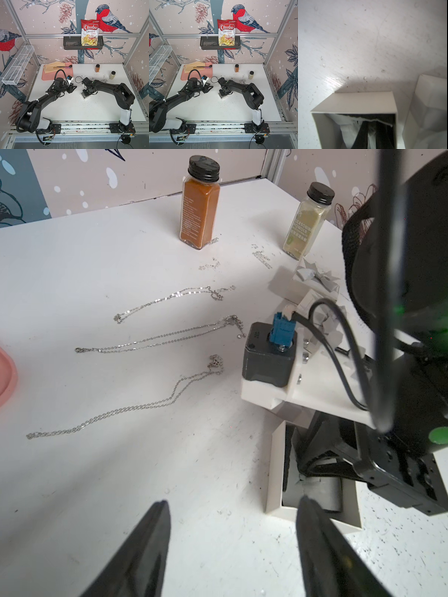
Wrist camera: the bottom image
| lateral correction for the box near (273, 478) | Right |
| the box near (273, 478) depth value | 22.8 cm |
